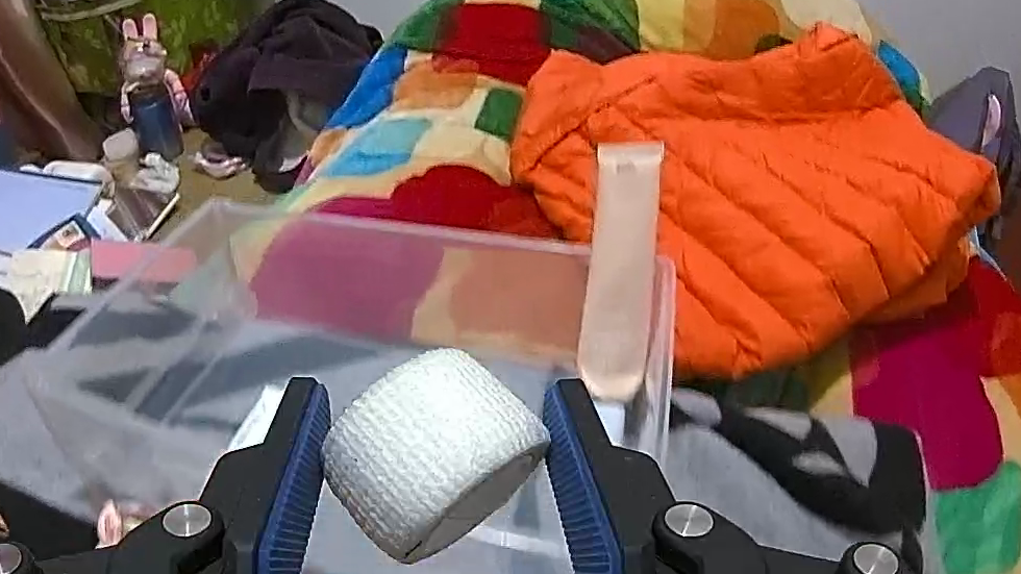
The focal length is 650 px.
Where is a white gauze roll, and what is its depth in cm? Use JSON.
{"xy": [433, 444], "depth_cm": 10.1}
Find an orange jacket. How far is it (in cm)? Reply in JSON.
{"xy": [816, 209], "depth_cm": 44.0}
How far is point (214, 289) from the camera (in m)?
0.363
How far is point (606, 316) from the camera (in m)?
0.280
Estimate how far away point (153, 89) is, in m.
1.120
